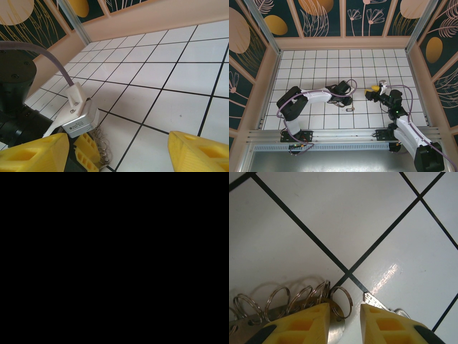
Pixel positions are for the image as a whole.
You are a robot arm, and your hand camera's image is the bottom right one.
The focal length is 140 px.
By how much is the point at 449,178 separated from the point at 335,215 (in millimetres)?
127

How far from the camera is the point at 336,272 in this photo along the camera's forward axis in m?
0.111

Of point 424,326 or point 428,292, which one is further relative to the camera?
point 428,292

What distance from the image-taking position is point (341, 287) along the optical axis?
0.112m

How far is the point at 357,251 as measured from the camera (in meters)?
0.116

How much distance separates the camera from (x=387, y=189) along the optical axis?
0.124m

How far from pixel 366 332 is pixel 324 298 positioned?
4.3 centimetres

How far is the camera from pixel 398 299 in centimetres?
12.6

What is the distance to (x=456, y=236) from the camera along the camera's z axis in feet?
0.471

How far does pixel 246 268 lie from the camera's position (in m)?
0.096

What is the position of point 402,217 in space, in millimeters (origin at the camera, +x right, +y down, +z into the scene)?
(54, -38, 128)

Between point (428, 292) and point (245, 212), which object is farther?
point (428, 292)

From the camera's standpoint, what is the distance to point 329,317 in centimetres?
10.8

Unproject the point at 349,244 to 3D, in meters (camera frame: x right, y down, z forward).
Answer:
(0.005, -0.012, 0.114)

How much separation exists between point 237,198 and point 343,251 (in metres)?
0.082

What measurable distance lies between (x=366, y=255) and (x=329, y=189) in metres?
0.060

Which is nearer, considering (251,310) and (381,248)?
(251,310)
